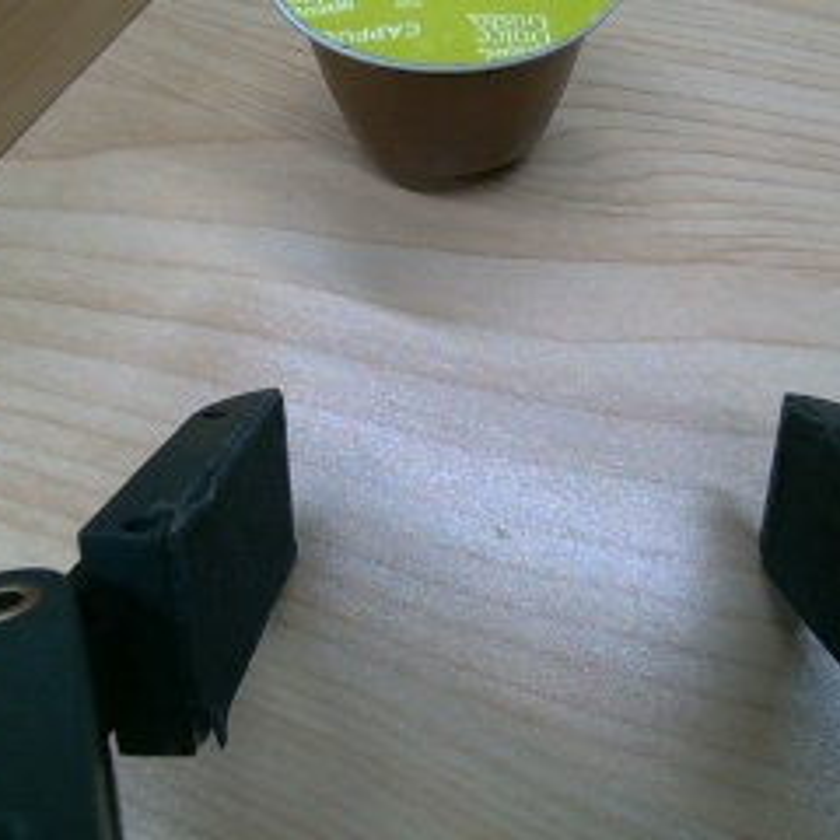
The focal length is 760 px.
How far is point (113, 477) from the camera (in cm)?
11.0
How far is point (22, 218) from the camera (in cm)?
13.4
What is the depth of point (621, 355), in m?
0.121
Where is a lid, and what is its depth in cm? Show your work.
Pixel: (439, 36)
Endpoints: (309, 36), (582, 36)
Span in pixels = 582 - 309 = 273 px
True span ≈ 3.7 cm
Depth = focal length * true span / span in pixels = 760 * 3.7 / 273 = 10.3 cm
